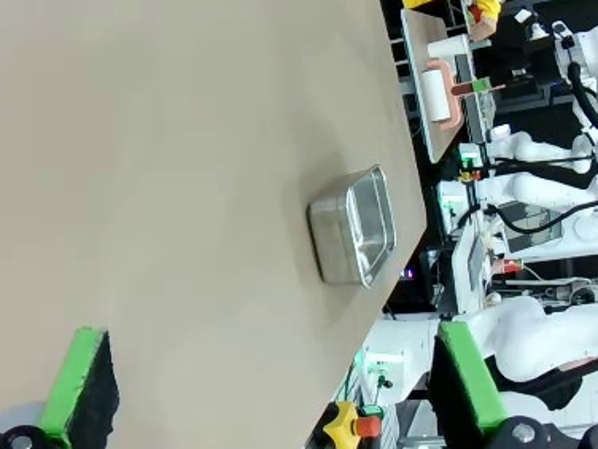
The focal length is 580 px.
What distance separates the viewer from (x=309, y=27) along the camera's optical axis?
30.40 inches

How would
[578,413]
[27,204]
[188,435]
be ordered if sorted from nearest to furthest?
1. [27,204]
2. [188,435]
3. [578,413]

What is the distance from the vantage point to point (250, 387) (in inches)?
20.60

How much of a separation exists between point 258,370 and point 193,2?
0.35 meters

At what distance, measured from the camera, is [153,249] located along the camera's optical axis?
1.377 ft

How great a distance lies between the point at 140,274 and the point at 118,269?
23 millimetres

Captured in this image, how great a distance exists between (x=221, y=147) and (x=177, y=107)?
7.2 centimetres

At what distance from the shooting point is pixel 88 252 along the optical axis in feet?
1.18

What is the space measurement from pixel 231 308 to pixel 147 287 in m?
0.12

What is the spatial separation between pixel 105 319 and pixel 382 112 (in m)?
0.80

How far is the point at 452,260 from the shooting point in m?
2.28

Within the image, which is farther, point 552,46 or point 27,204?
point 552,46

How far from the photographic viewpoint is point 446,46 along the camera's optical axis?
2.39 m

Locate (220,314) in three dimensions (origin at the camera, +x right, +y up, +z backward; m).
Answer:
(-0.067, -0.078, -0.494)

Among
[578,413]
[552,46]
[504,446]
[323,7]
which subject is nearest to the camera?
[504,446]

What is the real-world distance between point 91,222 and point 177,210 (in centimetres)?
9.8

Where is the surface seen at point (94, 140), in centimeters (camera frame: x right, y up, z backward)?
(-13.9, 5.6, -37.3)

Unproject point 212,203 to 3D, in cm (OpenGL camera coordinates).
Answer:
(-7.6, 1.8, -50.1)

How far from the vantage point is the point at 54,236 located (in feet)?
1.09

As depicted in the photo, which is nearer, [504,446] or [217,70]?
[504,446]

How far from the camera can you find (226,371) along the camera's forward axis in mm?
490

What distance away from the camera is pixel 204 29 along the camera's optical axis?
51.8cm
